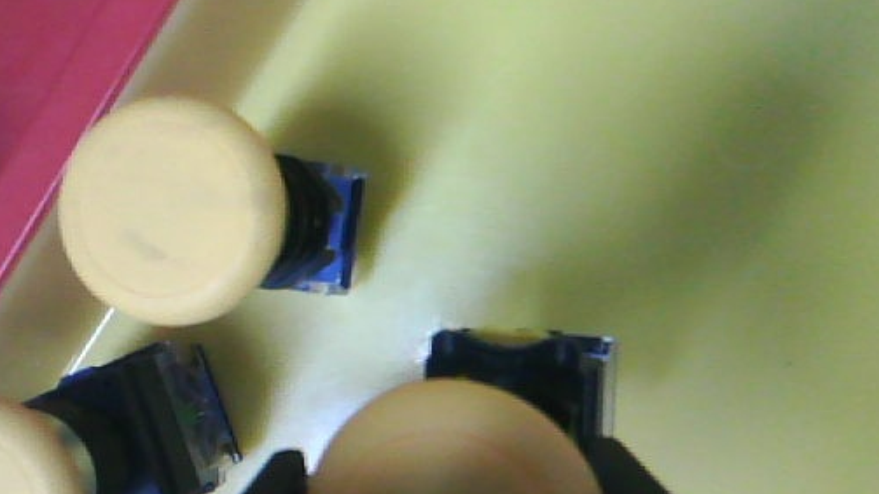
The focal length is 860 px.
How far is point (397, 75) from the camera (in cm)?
21.5
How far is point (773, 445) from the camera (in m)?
0.204
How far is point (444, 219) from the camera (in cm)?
21.4
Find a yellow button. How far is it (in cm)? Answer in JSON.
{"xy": [172, 206], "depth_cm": 14.5}
